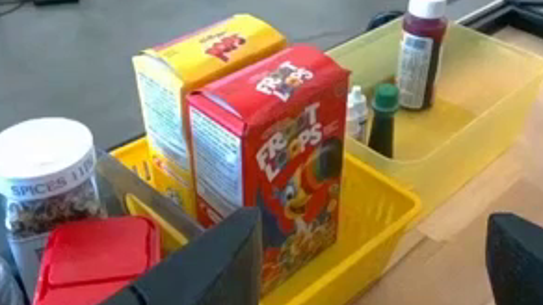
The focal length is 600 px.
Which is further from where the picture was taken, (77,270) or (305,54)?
(305,54)

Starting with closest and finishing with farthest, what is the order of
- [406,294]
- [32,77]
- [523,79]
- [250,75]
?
[250,75] → [406,294] → [523,79] → [32,77]

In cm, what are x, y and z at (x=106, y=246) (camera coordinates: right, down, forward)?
(-6.7, 3.9, 25.7)

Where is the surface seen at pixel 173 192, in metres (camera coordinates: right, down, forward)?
(-0.053, 0.022, 0.340)

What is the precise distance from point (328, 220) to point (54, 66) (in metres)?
2.104

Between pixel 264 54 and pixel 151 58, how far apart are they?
0.057 m

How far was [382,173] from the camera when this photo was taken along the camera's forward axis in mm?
334

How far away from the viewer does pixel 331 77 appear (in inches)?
11.49

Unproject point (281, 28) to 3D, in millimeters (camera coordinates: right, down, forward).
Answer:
(47, -515, 2493)

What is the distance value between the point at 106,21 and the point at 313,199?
240.0cm

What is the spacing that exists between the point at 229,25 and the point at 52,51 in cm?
219.3

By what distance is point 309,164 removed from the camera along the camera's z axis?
309 millimetres

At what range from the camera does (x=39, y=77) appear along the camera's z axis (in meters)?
2.192

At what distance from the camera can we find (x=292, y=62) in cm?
29.5

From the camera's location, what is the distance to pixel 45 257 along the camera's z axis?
0.827 ft

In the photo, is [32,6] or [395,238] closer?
[395,238]

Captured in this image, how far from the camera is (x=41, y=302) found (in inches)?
9.17

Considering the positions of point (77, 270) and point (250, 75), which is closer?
point (77, 270)

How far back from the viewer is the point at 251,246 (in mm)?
94

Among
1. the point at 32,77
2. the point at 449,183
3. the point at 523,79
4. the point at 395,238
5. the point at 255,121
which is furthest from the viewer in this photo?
the point at 32,77

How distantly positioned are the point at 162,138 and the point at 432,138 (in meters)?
0.231

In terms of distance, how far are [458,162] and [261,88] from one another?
0.170m

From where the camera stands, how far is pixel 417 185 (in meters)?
0.355
